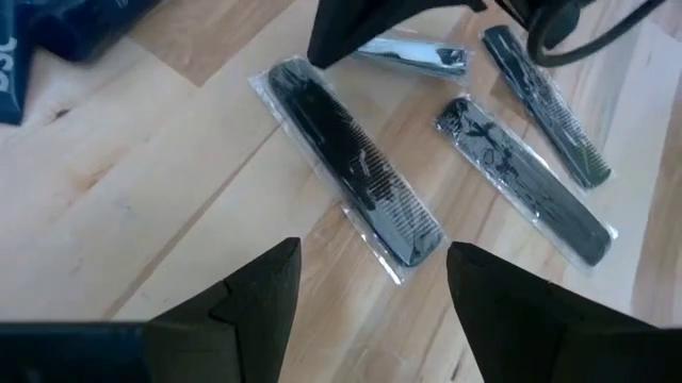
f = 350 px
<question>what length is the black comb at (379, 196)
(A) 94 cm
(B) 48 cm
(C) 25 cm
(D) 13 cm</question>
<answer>D</answer>
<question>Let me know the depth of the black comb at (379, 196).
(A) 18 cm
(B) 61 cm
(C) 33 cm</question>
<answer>A</answer>
